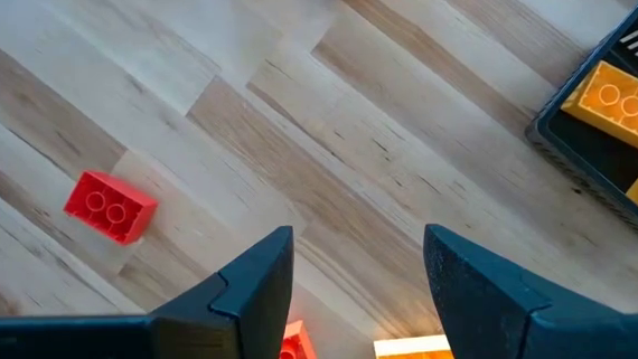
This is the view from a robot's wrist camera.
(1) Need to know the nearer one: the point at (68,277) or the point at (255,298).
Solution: point at (255,298)
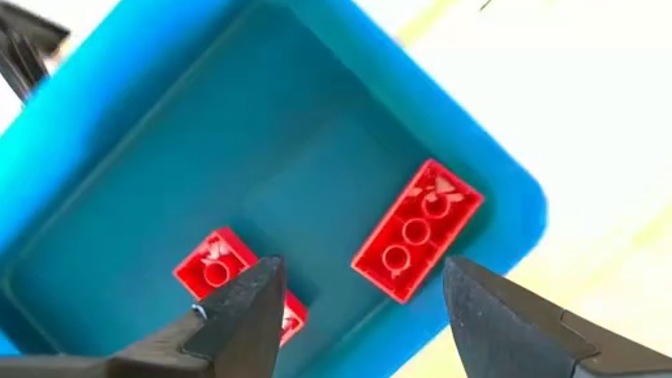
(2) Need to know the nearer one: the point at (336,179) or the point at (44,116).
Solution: point at (44,116)
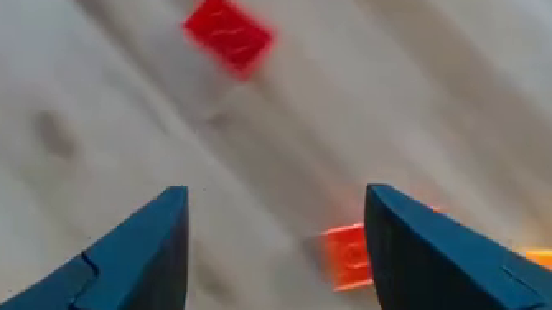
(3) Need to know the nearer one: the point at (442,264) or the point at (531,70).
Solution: point at (442,264)
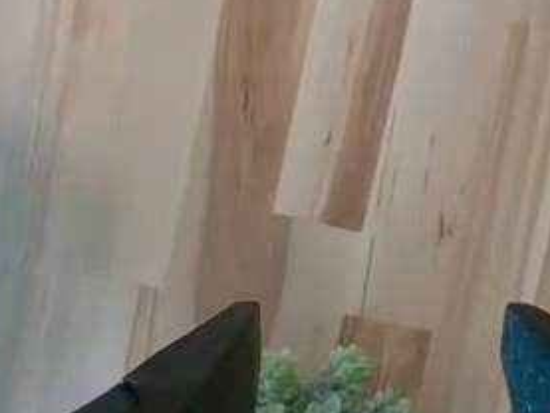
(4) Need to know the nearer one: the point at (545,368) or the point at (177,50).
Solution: point at (545,368)
